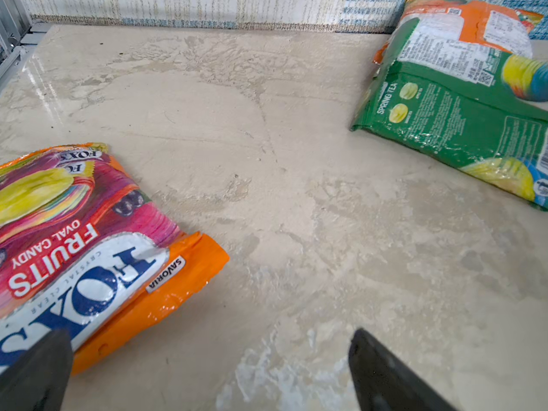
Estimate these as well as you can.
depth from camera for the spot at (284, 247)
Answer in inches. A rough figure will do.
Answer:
8 inches.
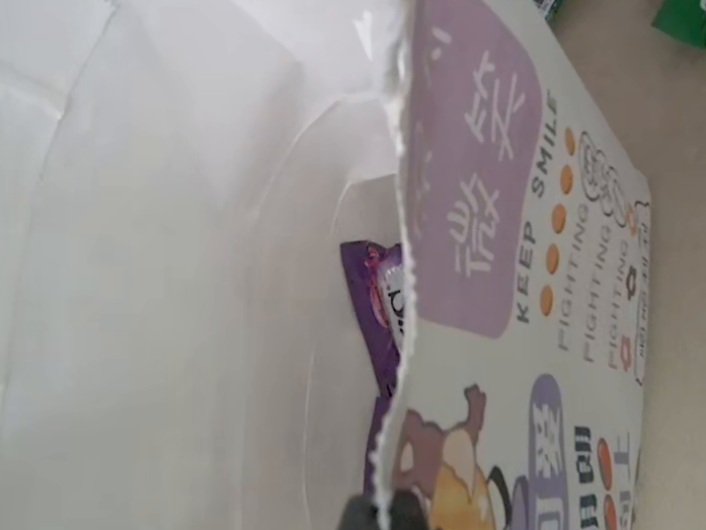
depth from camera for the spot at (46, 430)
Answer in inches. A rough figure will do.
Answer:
8 inches.
